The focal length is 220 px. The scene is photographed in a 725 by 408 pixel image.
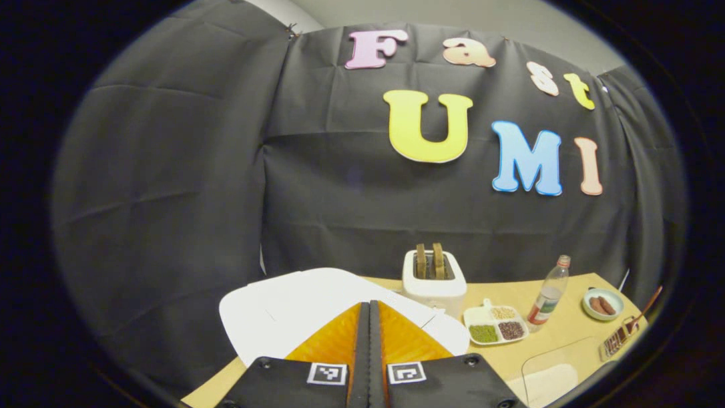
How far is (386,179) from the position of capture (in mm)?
774

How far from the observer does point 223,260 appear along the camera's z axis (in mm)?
698

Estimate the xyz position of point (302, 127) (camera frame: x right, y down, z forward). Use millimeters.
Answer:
(-258, -376, 839)

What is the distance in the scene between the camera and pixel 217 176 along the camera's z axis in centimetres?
67.0

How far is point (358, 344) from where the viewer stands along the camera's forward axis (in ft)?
0.27

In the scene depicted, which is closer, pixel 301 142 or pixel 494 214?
pixel 494 214

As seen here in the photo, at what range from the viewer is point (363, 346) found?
8.1 centimetres

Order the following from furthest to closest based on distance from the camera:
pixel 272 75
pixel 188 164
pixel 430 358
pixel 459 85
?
1. pixel 272 75
2. pixel 459 85
3. pixel 188 164
4. pixel 430 358

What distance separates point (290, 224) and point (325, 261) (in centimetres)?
23.5

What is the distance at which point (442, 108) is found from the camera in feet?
2.33

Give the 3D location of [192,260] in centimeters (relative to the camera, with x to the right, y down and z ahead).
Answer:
(-61.5, 22.6, 56.1)

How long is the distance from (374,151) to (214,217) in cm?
67.4

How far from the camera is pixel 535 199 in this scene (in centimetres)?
64.4

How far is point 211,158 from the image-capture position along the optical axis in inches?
24.88

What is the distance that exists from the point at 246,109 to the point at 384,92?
0.59 m

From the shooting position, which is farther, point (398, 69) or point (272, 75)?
point (272, 75)

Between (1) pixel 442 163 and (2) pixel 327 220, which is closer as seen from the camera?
(1) pixel 442 163

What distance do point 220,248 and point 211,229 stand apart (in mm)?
100

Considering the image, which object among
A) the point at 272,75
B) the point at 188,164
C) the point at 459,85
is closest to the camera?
the point at 188,164

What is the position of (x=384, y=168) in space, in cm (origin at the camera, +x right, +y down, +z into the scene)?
(7.9, -14.8, 77.0)

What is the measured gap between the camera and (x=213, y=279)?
0.64m

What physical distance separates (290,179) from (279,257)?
0.41 meters

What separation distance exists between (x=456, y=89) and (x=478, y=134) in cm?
24.0
